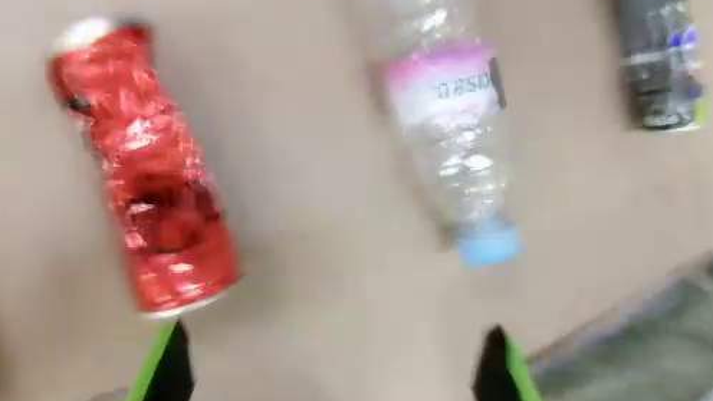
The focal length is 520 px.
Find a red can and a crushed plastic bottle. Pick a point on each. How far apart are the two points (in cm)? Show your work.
Red can: pixel (180, 253), depth: about 21.2 cm
Crushed plastic bottle: pixel (439, 71), depth: about 23.0 cm
Gap across the image: about 14.1 cm
Depth gap = 23.0 - 21.2 = 1.8 cm
Distance = sqrt(gap across the image^2 + depth gap^2) = sqrt(14.1^2 + 1.8^2) = 14.2 cm
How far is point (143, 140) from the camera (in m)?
0.205
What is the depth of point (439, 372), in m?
0.304
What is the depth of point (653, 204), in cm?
33.9
